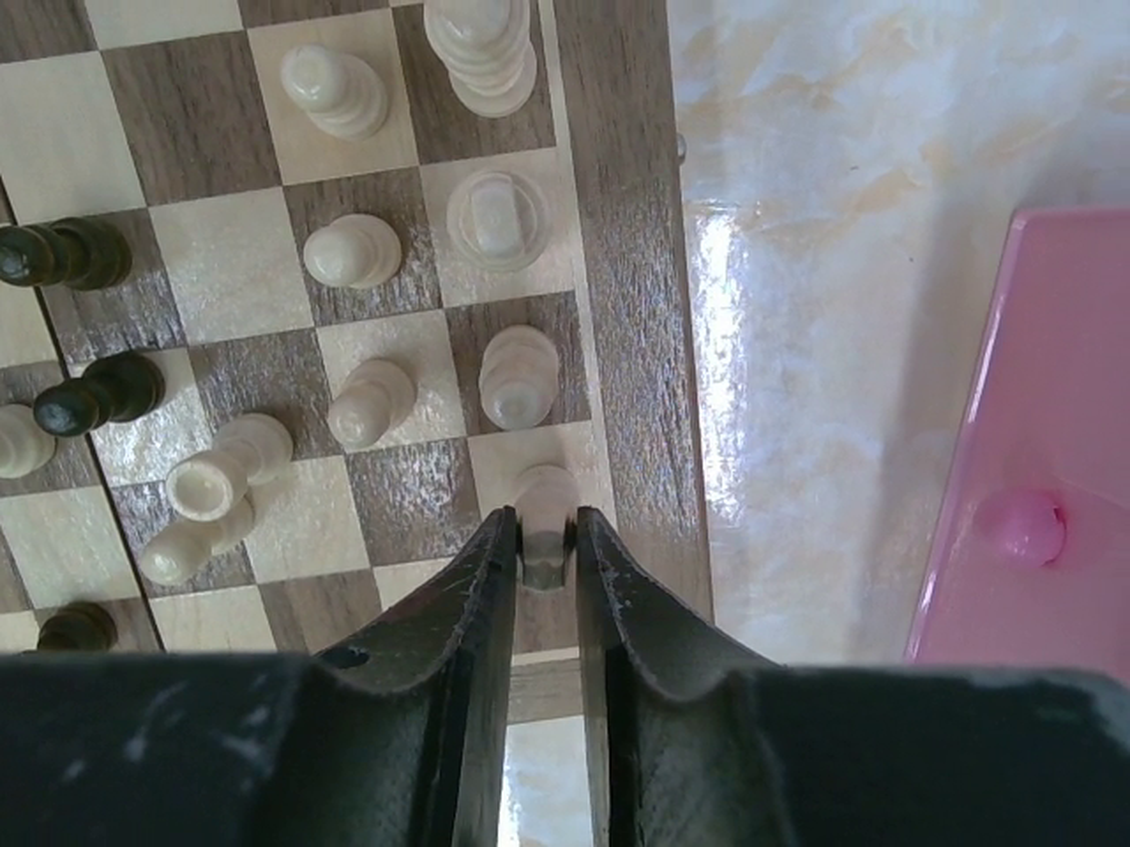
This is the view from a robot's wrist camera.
Sanity check: how long is the dark pawn at (x=119, y=389) really?
Answer:
About 27 millimeters.
